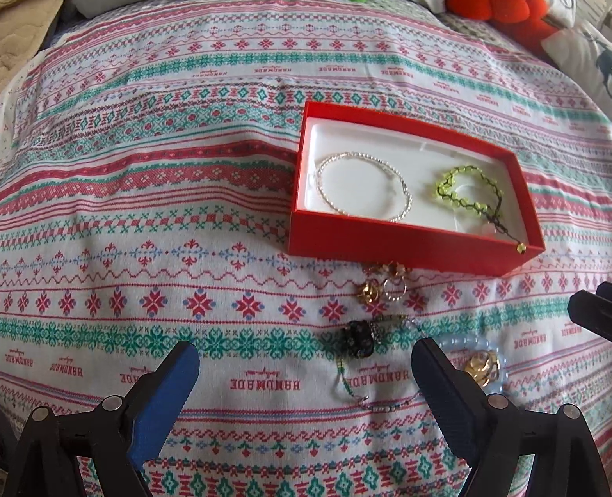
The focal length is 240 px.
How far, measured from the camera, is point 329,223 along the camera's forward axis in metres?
0.16

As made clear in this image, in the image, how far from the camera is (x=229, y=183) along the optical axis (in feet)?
0.69

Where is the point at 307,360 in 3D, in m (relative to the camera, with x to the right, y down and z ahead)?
(0.001, 0.070, 0.170)

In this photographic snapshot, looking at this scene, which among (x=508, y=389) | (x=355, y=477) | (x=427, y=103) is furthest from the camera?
(x=427, y=103)

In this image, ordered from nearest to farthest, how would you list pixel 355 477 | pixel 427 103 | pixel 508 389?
1. pixel 355 477
2. pixel 508 389
3. pixel 427 103

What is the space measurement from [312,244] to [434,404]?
0.414 feet

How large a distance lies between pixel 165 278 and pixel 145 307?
2.4cm

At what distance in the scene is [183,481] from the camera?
0.12 meters

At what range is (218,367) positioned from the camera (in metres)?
0.16

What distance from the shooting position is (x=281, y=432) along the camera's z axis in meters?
0.15

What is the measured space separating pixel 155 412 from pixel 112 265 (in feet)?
0.47

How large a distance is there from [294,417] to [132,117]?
0.31 metres

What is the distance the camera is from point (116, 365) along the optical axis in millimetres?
147

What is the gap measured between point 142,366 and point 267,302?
0.10m

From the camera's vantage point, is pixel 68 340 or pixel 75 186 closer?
pixel 68 340

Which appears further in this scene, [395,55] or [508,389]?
[395,55]

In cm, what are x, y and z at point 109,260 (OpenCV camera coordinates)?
(-14.3, 0.7, 17.2)

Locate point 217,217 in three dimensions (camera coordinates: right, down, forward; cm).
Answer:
(-6.3, -2.2, 19.4)

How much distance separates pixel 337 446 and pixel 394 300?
0.11m

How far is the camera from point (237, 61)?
0.29 metres

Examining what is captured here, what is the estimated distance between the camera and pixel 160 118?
0.23 metres

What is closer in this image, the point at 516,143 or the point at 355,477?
the point at 355,477

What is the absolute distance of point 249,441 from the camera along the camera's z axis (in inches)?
5.63
